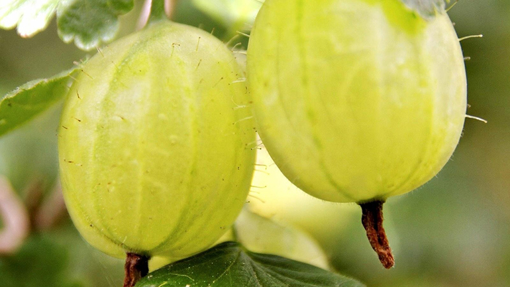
3D dist the ripe gooseberry at [157, 143] to the brown stem at [377, 232] (mm): 20
the point at [327, 36] ↔ the point at [273, 133] distance (mm): 9
the point at [327, 36] observed depth (mm): 67
distance from camera to the ripe gooseberry at [157, 143] (mm): 71
the brown stem at [377, 232] distance to camera (mm): 70
camera range to the point at [273, 133] (mm): 70
camera depth of the point at [325, 63] (mm): 67
